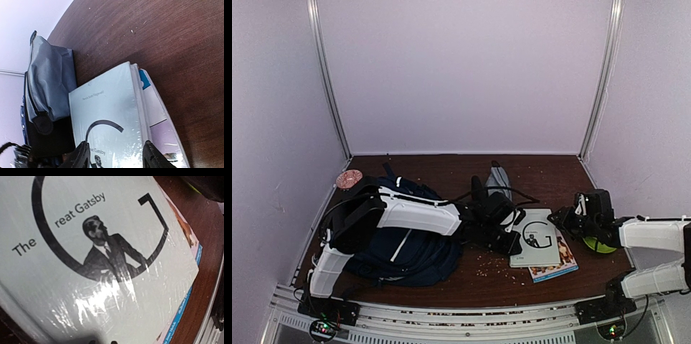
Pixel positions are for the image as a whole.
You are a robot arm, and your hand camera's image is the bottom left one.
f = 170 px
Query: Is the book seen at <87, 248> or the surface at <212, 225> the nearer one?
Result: The book seen at <87, 248>
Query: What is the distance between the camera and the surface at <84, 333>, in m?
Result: 0.087 m
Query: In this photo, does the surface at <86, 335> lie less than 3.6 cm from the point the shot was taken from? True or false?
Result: False
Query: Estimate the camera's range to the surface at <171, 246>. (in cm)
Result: 14.3 cm
